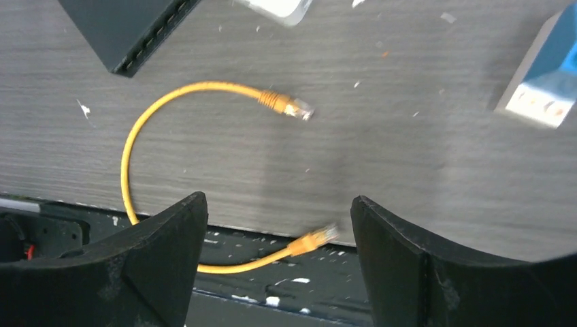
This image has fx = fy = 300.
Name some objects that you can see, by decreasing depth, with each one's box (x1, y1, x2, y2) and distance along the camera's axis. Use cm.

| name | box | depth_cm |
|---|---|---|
| yellow ethernet cable | [120, 81, 338, 274] | 23.5 |
| blue and white box | [495, 3, 577, 128] | 17.7 |

